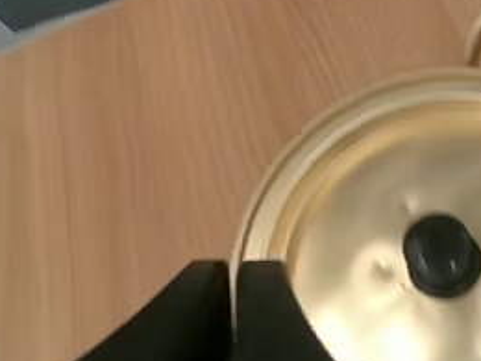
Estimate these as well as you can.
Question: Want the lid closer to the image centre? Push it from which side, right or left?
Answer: right

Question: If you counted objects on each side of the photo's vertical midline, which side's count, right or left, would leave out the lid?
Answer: left

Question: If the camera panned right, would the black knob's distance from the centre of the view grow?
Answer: no

